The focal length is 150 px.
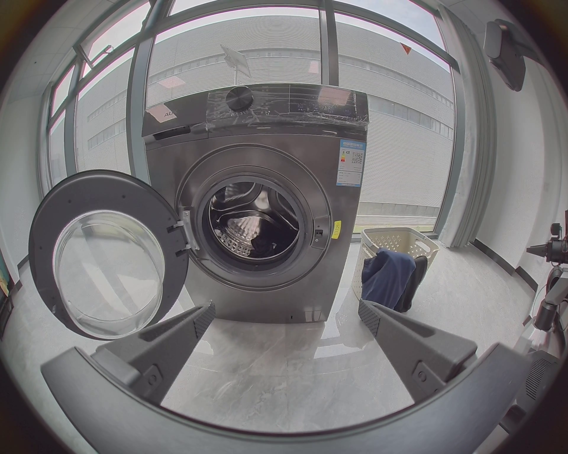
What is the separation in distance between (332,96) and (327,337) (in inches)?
31.88

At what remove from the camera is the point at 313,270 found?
0.47m

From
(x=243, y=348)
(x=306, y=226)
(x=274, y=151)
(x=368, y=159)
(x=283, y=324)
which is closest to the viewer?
(x=274, y=151)

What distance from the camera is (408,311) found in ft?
1.97

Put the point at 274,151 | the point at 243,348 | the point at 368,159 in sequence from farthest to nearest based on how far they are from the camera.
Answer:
1. the point at 368,159
2. the point at 243,348
3. the point at 274,151

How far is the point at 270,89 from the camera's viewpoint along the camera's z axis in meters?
0.26

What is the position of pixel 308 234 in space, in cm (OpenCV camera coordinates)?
(6.9, 2.3, 42.1)

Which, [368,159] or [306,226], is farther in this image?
[368,159]

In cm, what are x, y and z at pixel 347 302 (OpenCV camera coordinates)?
(33.3, 39.3, 71.0)

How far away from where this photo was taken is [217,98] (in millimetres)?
266

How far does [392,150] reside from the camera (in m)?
1.01

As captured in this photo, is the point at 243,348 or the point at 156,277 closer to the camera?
the point at 156,277

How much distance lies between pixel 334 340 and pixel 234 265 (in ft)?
1.68

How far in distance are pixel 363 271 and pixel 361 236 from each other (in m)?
0.17

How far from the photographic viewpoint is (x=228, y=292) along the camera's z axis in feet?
1.70

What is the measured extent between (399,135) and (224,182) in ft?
4.61

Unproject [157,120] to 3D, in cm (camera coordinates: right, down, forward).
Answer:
(-31.6, -26.8, 26.9)

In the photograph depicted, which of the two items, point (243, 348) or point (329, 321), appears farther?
point (329, 321)

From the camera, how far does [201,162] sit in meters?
0.33

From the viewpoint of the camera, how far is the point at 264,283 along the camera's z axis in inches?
19.73

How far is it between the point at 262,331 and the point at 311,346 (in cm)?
21.3

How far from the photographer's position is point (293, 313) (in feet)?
1.86

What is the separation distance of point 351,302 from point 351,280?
0.556ft
